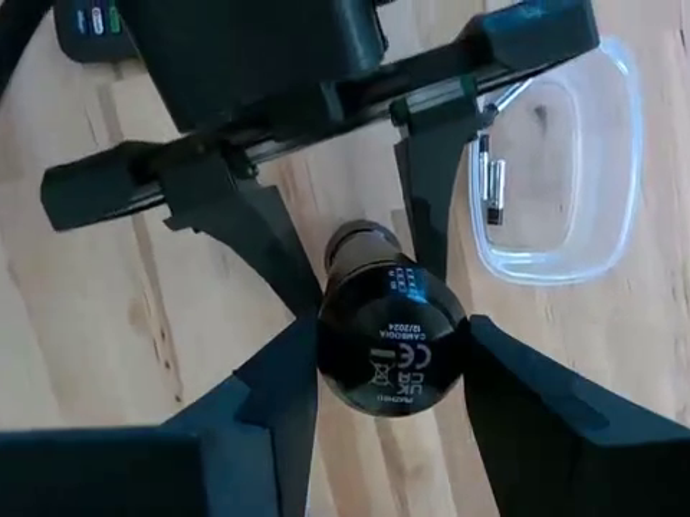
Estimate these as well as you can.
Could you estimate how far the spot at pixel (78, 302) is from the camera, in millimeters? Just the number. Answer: 323
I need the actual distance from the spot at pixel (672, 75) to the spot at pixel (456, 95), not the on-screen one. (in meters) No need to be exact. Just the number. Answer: 0.25
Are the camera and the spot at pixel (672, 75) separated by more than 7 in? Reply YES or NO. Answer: YES
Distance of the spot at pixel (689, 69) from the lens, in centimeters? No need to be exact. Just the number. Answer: 30
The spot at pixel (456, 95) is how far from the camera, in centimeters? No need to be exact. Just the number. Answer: 15
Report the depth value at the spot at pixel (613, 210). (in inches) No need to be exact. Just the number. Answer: 12
